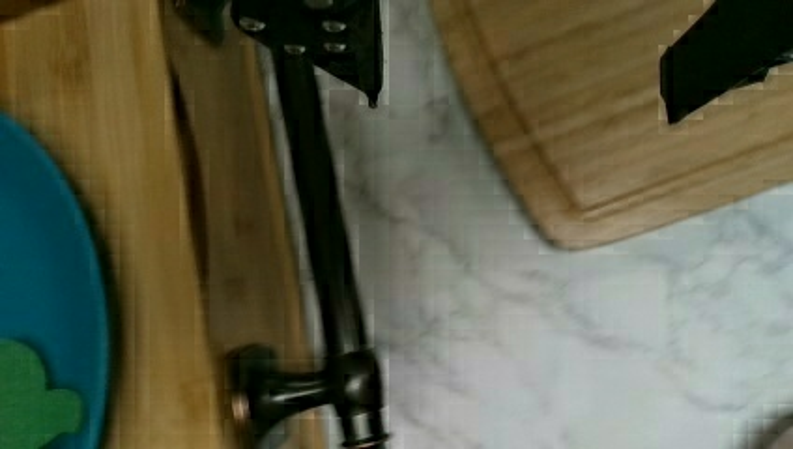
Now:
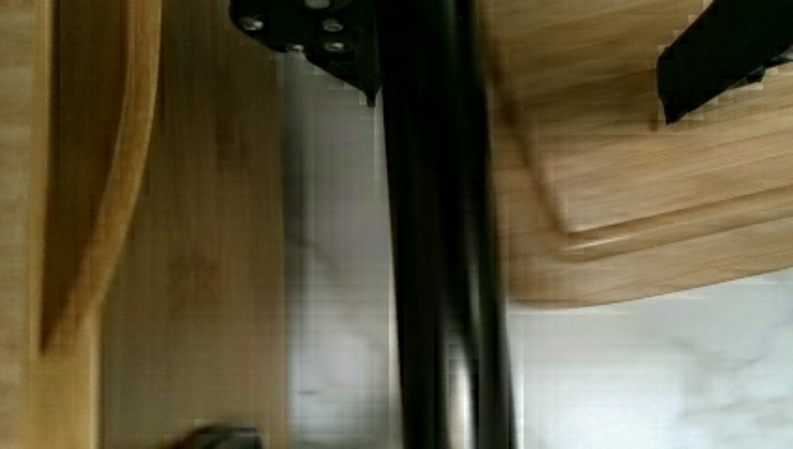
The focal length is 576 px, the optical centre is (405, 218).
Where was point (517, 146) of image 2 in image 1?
[551, 165]
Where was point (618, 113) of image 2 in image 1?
[605, 138]
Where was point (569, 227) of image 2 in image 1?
[582, 205]
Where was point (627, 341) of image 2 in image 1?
[630, 262]
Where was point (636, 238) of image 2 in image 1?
[624, 205]
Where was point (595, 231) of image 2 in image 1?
[601, 204]
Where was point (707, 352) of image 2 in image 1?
[676, 262]
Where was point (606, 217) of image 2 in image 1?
[606, 196]
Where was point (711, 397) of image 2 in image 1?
[681, 286]
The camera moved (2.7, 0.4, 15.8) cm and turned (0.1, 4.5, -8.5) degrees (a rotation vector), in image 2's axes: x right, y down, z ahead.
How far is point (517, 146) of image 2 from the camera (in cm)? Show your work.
Match in image 1: (551, 165)
Lens distortion: small
Without the rotation = (551, 165) rotated by (-0.1, -4.5, 8.5) degrees = (510, 185)
Disparity in y = 185 − 146 = 39 px
Pixels from centre = 185 − 218 = -33 px
Depth = (focal length × move down − pixels from centre × move ahead) ÷ disparity = (576 × 0.4 − (-33) × 15.8) ÷ 39 = (230.4 − (-521.4)) ÷ 39 = 751.8 ÷ 39 = 19.3 cm
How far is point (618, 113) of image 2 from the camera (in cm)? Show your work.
Match in image 1: (605, 138)
Lens distortion: small
Without the rotation = (605, 138) rotated by (-0.1, -4.5, 8.5) degrees = (565, 167)
Disparity in y = 167 − 113 = 54 px
Pixels from centre = 167 − 218 = -51 px
Depth = (focal length × move down − pixels from centre × move ahead) ÷ disparity = (576 × 0.4 − (-51) × 15.8) ÷ 54 = (230.4 − (-805.8)) ÷ 54 = 1036.2 ÷ 54 = 19.2 cm
